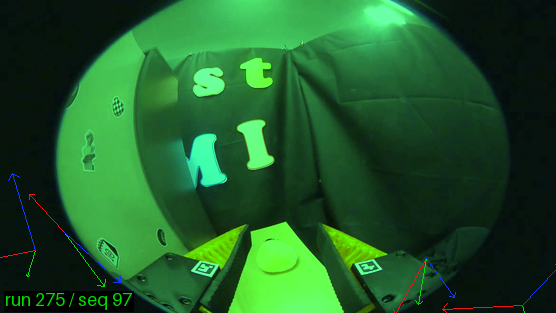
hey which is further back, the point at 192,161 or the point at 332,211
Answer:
The point at 332,211.
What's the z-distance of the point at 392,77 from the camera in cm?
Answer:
46.0 cm.
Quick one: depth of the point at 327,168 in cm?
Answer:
82.8 cm.
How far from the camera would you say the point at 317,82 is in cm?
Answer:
78.9 cm.
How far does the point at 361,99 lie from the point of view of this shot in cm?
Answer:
62.1 cm.
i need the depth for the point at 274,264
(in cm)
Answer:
44.0 cm.
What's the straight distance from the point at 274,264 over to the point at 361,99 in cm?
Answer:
90.8 cm.
